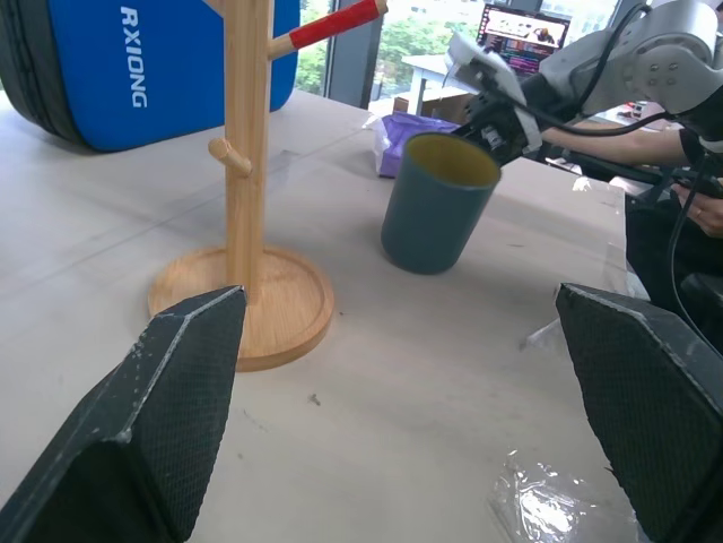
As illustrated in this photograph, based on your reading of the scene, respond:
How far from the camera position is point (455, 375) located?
10.91 inches

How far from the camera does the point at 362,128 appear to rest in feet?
2.202

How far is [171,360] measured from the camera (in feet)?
0.213

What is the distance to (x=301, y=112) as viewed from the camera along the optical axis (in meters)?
0.689

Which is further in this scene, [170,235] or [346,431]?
[170,235]

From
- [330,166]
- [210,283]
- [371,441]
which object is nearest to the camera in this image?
[371,441]

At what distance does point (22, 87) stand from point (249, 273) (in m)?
0.322

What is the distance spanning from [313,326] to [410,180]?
0.128m

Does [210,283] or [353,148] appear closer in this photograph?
[210,283]

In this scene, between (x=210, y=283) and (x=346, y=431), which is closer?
(x=346, y=431)

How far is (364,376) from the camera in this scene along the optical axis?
26.5 centimetres

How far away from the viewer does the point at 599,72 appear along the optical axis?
333 mm

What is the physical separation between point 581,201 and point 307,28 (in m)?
0.475

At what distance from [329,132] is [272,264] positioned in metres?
0.357

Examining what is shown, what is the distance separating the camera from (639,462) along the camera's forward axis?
0.223 ft

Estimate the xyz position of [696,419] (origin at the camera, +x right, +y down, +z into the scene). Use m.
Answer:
(0.044, 0.019, 0.058)

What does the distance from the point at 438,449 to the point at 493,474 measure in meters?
0.029

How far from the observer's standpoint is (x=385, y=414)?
0.244 m

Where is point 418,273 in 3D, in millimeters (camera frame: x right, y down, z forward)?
(47, 0, 365)

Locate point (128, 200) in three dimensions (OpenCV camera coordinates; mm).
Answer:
(-200, -62, 383)

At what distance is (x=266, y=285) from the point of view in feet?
0.996

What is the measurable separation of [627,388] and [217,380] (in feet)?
0.231

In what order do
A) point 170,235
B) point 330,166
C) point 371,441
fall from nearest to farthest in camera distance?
point 371,441 → point 170,235 → point 330,166
